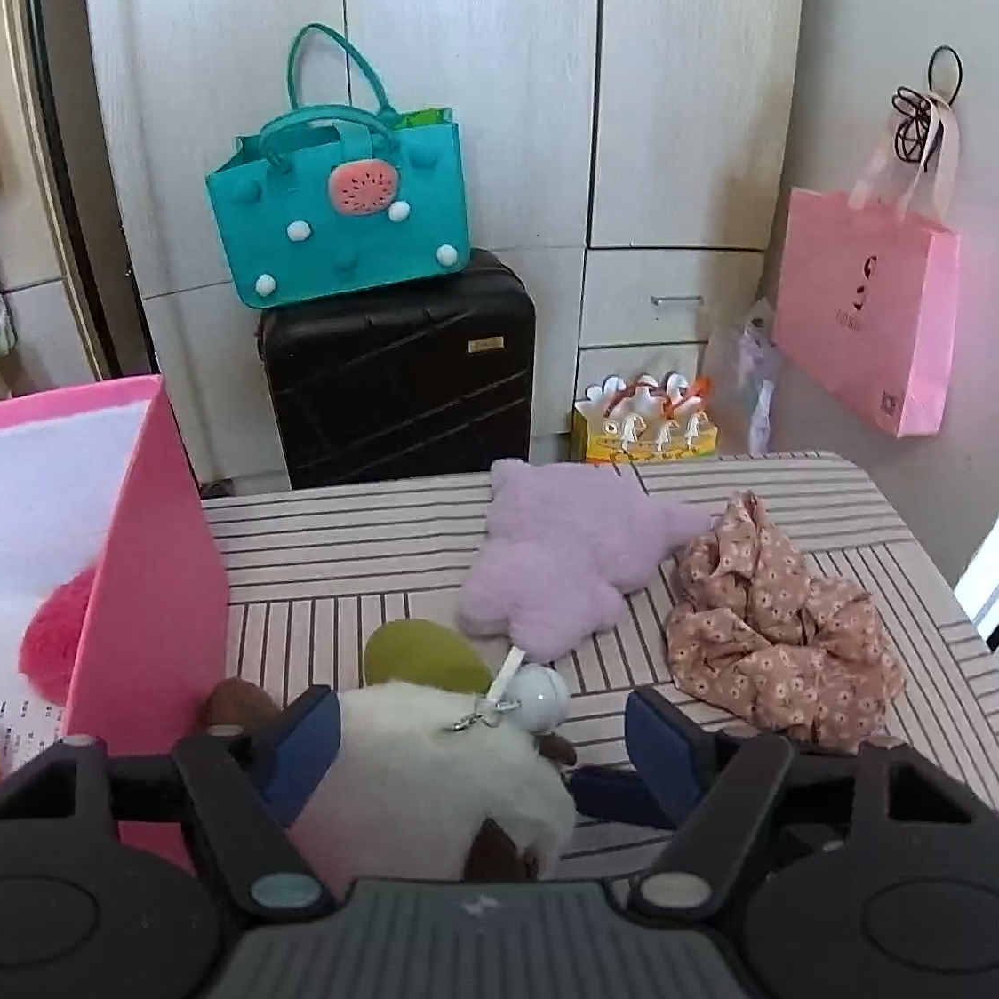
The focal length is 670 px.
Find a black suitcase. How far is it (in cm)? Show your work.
Location: (411, 379)
Edge pixels: (274, 410), (533, 346)
Span in the image = √((533 − 274)² + (410 − 346)²) = 267 px
True span ≈ 35.0 cm
Distance from the camera = focal length × true span ÷ span in the image = 670 × 35.0 ÷ 267 = 87.8 cm
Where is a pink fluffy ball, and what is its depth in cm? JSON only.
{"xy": [51, 640], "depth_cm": 22.2}
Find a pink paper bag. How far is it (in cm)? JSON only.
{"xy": [865, 319], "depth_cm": 71.1}
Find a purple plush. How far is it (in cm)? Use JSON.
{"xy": [579, 536], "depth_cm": 26.5}
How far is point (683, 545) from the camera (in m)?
0.289
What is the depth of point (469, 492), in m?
0.337
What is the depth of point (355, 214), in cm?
69.8
